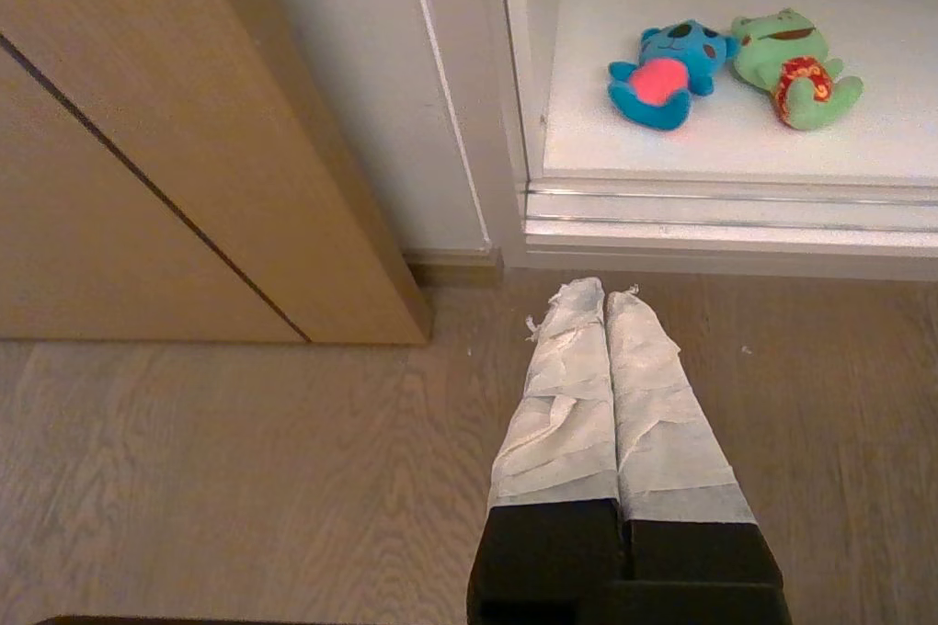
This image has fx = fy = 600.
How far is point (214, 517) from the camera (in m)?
0.744
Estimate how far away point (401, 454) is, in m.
0.760
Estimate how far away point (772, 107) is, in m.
0.849
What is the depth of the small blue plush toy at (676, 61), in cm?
79.8
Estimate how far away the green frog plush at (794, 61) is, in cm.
80.8
